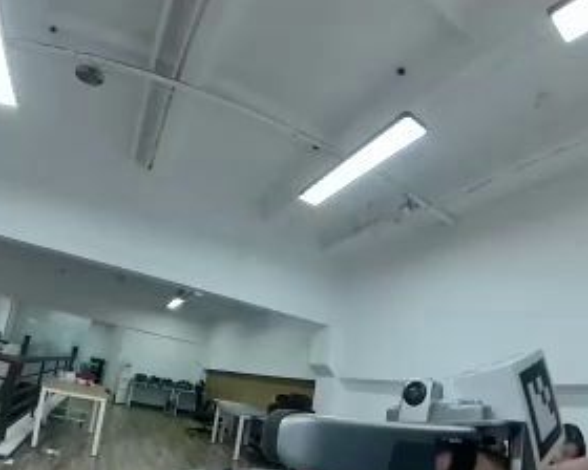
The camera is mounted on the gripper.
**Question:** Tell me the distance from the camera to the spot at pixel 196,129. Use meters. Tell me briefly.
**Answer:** The depth is 3.04 meters.

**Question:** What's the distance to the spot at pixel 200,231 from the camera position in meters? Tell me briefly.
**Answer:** 3.60 meters from the camera.

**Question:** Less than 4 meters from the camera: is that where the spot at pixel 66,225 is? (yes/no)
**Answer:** yes

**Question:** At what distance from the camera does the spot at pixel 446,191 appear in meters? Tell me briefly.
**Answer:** Around 3.17 meters.

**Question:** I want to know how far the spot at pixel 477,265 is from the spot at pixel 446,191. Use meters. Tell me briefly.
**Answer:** They're about 0.77 meters apart.

